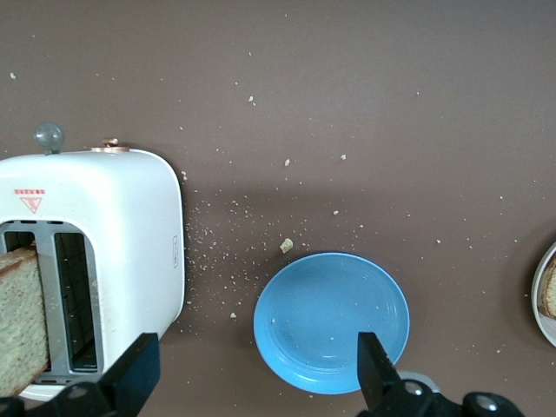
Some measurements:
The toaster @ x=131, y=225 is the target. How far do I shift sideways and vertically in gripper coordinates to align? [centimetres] 11.9 cm left; 4.0 cm up
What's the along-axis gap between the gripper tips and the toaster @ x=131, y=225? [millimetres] approximately 129 mm
